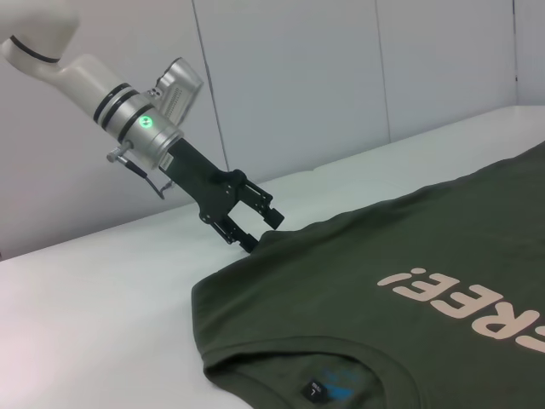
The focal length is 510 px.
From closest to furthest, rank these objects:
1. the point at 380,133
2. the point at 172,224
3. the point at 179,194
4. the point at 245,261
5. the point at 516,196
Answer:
the point at 245,261 < the point at 516,196 < the point at 172,224 < the point at 179,194 < the point at 380,133

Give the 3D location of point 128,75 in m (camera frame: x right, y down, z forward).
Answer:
(-0.246, -0.216, 0.855)

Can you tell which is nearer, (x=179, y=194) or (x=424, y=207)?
(x=424, y=207)

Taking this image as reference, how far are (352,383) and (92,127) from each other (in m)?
0.656

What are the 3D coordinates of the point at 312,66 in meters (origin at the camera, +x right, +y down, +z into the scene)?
(0.069, -0.272, 1.008)

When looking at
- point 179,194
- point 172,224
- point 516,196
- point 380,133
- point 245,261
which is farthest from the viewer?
point 380,133

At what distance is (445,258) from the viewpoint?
505 mm

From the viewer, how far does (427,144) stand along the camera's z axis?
1031mm

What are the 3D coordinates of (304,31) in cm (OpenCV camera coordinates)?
(5.1, -33.4, 98.7)

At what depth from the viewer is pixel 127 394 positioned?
0.387 metres

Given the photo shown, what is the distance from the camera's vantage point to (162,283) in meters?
0.584

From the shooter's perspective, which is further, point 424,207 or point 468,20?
point 468,20

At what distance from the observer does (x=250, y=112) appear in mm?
964

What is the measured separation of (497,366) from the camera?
33.6 centimetres

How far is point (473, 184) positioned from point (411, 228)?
0.580ft

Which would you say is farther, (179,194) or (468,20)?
(468,20)

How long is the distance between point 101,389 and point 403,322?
23.8 centimetres

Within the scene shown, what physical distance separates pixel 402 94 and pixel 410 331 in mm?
821

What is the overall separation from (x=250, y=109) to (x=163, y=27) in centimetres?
20.6

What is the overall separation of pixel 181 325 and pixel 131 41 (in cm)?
55.0

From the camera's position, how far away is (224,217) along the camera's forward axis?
0.592 m

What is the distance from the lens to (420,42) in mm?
1118

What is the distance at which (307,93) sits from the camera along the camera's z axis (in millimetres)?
1012
